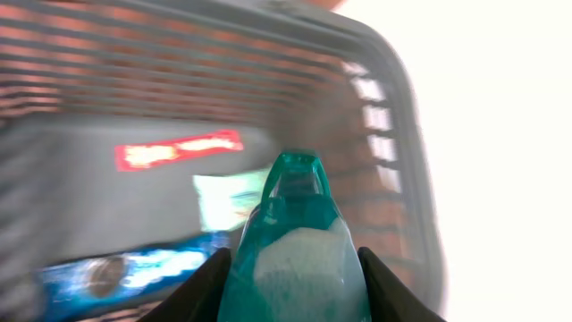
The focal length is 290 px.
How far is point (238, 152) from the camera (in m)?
0.453
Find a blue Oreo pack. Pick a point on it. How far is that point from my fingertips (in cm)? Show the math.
Where the fingertips would meet: pixel (284, 264), depth ≈ 9.5 cm
Blue Oreo pack: pixel (90, 284), depth ≈ 31.8 cm
Ahead = object depth − fingertip depth = 31.8 − 9.5 = 22.3 cm
Right of the fingertips ≈ -21.7 cm
Down from the fingertips ≈ 10.3 cm
Total distance = √(ahead² + right² + down²) = √(22.3² + (-21.7)² + 10.3²) = 32.8 cm
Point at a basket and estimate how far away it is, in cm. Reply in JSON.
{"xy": [149, 71], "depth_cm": 28.2}
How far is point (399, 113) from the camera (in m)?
0.303
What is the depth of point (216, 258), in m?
0.088
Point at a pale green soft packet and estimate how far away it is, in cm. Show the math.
Pixel: (229, 192)
Opposite edges: (231, 175), (236, 227)
Span in pixels = √((236 − 231)² + (227 − 175)²) = 52 px
Physical span ≈ 7.6 cm
Distance from the camera = focal length × physical span / span in pixels = 290 × 7.6 / 52 = 42.4 cm
